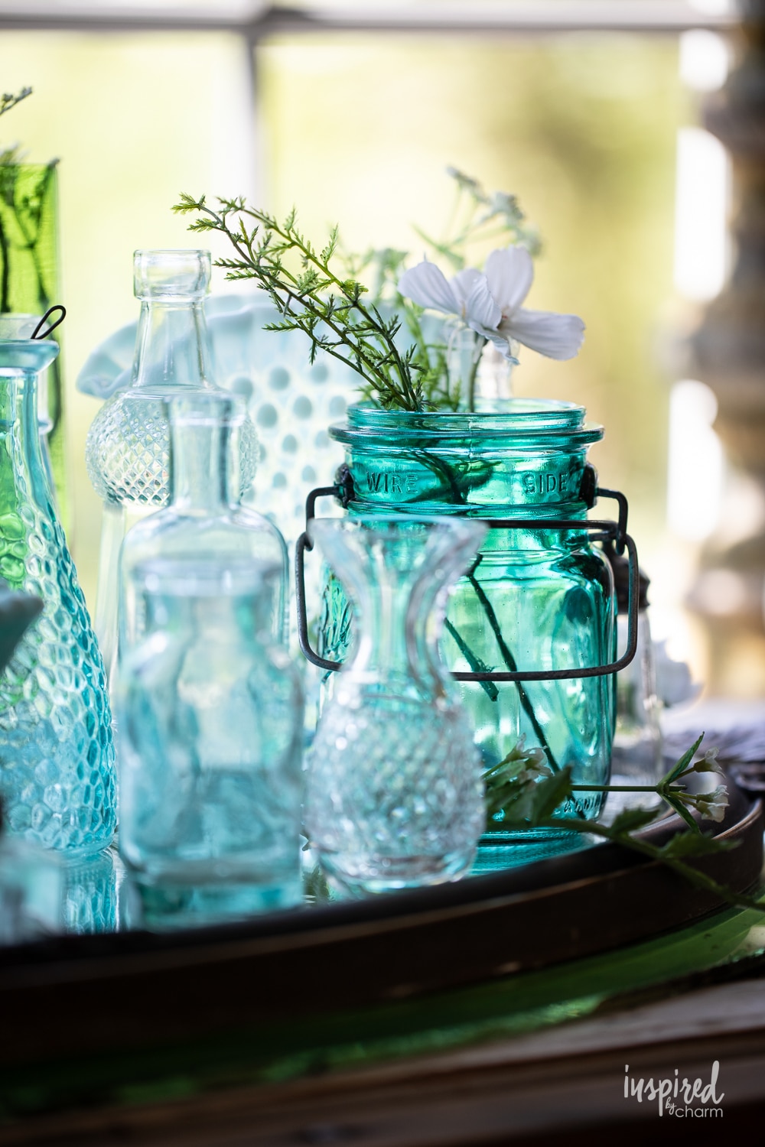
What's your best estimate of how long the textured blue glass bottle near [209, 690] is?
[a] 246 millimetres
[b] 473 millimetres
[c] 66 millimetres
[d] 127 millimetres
d
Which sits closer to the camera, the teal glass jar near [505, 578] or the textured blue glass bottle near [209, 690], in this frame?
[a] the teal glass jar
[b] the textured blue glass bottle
b
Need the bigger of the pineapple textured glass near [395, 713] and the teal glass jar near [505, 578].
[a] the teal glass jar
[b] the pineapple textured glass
a
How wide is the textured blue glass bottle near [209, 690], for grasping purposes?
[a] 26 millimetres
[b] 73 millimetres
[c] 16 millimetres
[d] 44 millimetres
d
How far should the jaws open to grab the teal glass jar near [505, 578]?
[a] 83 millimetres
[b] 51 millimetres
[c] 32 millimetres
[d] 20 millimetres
a
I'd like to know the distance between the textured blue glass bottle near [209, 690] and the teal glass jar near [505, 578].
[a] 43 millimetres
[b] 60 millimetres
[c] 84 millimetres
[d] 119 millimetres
d
